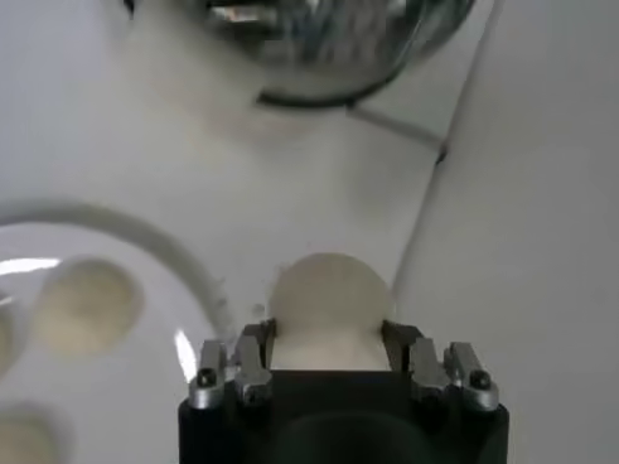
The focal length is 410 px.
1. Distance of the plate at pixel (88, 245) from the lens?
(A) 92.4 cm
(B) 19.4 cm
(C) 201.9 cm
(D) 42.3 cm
(D) 42.3 cm
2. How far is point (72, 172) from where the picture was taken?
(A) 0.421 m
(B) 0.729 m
(A) 0.421 m
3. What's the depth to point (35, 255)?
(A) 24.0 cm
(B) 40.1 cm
(B) 40.1 cm
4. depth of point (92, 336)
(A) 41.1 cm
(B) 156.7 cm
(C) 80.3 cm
(A) 41.1 cm
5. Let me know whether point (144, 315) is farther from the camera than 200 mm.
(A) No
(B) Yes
(B) Yes
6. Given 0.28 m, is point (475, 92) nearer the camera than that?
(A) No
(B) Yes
(A) No
